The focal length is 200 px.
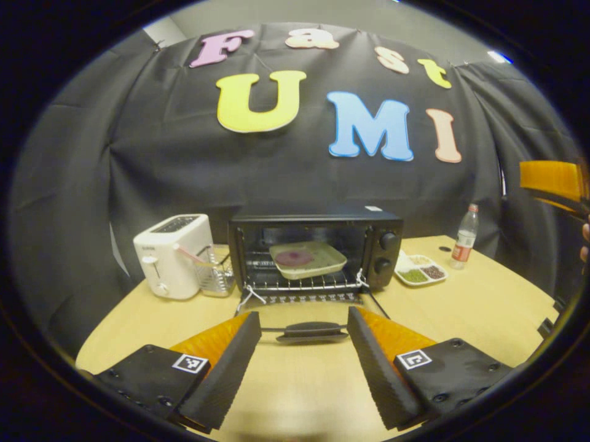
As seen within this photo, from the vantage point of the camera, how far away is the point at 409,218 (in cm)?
72.9

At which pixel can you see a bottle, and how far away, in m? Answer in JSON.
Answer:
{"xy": [464, 237], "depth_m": 0.421}

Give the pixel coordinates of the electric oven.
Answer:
(316, 252)

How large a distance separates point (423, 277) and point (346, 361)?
34.2 cm

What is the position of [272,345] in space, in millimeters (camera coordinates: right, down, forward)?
(-40, 243, 274)

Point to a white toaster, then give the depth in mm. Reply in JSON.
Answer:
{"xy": [172, 255], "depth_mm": 347}

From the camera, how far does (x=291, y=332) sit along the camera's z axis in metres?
0.267

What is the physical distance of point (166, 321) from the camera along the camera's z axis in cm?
29.9

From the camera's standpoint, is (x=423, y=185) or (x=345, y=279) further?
(x=423, y=185)

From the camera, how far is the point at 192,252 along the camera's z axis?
0.408m

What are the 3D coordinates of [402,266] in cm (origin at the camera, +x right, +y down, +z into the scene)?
(31.3, 15.1, 49.9)

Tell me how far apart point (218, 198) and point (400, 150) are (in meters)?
0.742

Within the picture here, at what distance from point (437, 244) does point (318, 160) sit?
62.1cm

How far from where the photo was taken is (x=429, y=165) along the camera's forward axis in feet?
2.210

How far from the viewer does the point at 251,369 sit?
0.704ft

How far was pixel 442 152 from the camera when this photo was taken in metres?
0.661

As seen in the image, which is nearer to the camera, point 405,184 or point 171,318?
point 171,318

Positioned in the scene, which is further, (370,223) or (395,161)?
(395,161)

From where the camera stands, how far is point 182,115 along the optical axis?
56.8 cm

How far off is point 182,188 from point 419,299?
0.844m

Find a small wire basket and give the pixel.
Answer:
[214, 277]
